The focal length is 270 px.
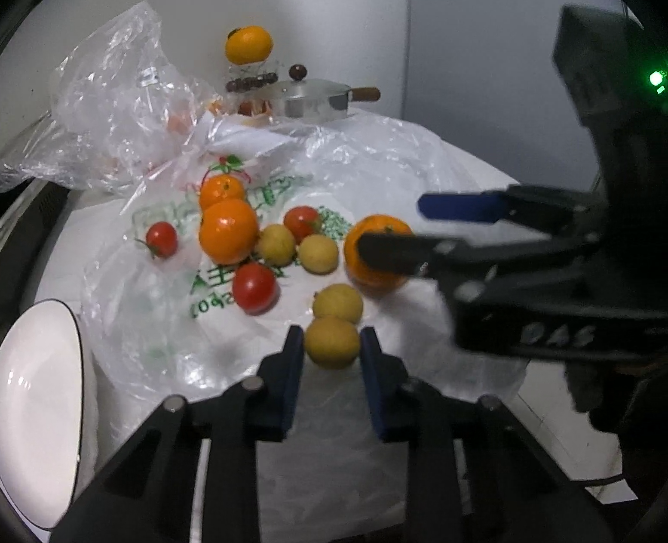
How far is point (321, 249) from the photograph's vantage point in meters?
0.161

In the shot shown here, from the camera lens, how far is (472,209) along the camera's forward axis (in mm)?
136

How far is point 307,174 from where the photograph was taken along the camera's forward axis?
0.238 m

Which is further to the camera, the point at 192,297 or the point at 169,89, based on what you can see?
the point at 169,89

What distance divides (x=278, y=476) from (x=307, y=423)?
0.099 ft

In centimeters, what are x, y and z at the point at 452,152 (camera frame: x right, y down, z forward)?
(17.6, -17.5, 33.3)

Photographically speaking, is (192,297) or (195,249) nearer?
(192,297)

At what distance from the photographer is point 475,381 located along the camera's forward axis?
119mm

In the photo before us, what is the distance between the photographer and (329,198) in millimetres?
231

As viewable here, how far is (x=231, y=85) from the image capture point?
0.401m

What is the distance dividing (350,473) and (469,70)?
2.035 feet

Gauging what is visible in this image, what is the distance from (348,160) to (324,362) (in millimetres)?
186

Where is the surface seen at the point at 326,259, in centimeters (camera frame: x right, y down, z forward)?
(-0.5, -0.8, 16.1)

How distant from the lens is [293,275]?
172 mm

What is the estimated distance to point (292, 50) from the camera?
1.586ft

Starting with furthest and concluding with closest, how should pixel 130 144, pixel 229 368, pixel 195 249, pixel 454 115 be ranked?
1. pixel 454 115
2. pixel 130 144
3. pixel 195 249
4. pixel 229 368

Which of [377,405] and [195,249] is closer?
[377,405]

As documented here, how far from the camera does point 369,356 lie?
0.320ft

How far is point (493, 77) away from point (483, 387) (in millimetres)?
532

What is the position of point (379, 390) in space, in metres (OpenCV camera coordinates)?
(0.015, 0.038, 0.078)

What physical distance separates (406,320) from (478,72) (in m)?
0.523

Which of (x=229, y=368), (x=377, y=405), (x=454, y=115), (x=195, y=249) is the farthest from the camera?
(x=454, y=115)

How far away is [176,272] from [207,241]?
0.146 feet
